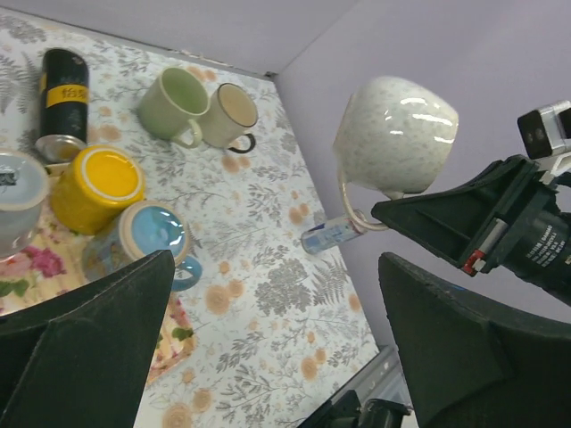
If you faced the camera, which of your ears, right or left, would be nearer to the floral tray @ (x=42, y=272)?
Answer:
right
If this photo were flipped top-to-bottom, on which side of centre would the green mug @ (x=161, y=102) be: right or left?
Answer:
left
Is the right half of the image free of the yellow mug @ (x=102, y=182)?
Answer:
yes
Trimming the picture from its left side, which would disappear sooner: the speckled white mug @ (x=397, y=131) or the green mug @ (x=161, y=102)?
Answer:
the green mug
